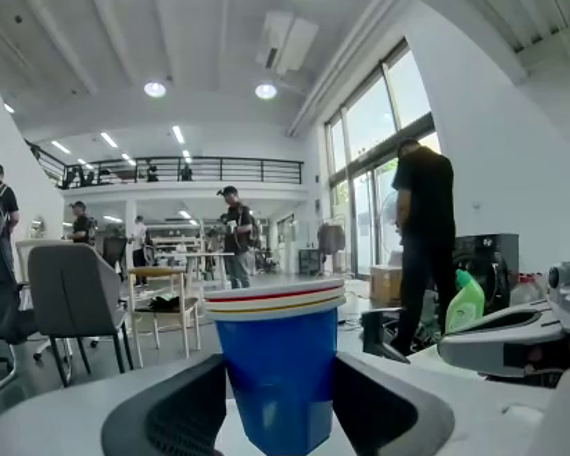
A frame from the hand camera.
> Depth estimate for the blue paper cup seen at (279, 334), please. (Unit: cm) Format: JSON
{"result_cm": 9}
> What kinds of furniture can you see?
Chairs and tables.
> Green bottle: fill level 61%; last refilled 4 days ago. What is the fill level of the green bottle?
61%
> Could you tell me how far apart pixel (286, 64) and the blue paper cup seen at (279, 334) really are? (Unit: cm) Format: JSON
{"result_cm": 571}
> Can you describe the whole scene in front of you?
I'm looking across a bright, high-ceilinged indoor workspace with white walls, tall windows and a railed upper level. Right in front of me, something blue is between my gripper's dark jaws. Several people are standing around the room among chairs and tables.
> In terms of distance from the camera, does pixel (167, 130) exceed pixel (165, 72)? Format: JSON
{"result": true}
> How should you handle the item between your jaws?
Grip it gently so that its thin sides don't get crushed.
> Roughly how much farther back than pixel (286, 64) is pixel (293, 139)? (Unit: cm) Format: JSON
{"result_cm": 228}
